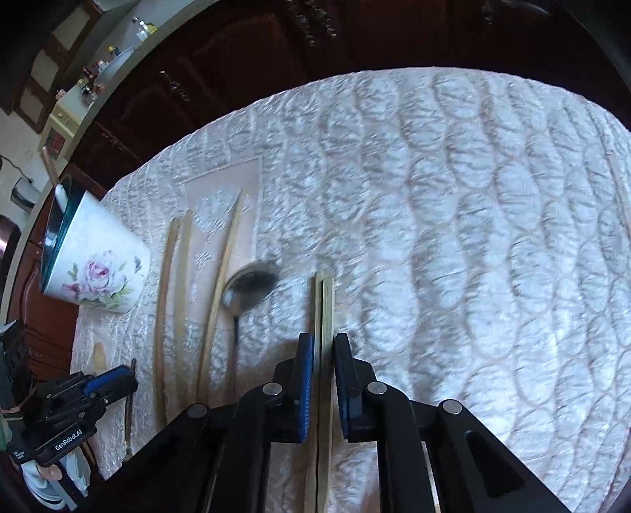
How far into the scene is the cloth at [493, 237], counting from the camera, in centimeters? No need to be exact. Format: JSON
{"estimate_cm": 11}
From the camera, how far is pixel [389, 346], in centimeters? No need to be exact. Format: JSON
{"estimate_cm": 11}
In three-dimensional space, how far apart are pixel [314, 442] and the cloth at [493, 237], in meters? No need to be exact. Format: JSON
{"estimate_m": 0.14}
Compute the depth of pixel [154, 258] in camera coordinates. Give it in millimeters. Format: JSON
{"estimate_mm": 221}
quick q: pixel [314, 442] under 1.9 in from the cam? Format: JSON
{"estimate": false}
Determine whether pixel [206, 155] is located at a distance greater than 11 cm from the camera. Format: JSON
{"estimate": true}
